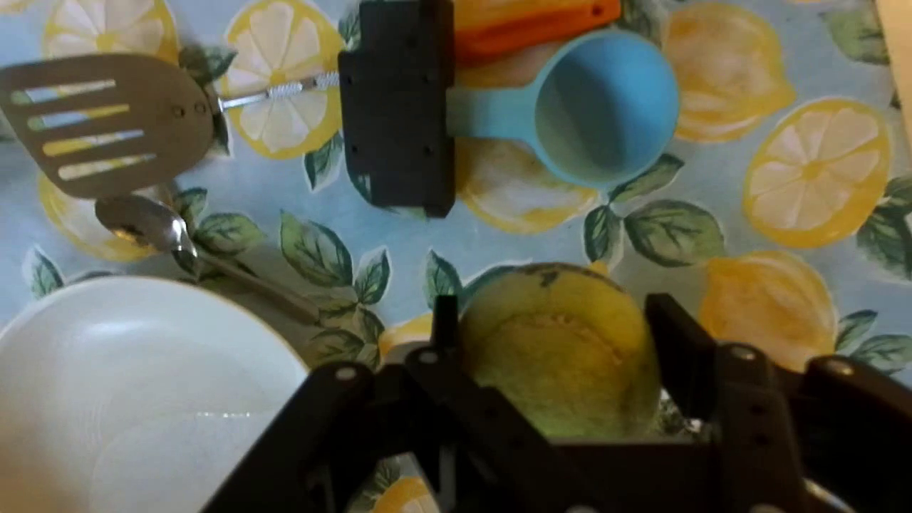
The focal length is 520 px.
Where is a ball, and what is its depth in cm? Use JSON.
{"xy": [560, 363], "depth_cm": 13.8}
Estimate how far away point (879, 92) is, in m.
0.269
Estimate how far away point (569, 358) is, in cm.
13.8
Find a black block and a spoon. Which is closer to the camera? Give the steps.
Black block: at (399, 107), depth ≈ 23.2 cm
Spoon: at (149, 221), depth ≈ 28.5 cm
Compare the depths: 23.2 < 28.5
Closer to the camera: black block
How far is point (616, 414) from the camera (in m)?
0.138
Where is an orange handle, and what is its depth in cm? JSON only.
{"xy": [534, 28], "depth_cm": 26.0}
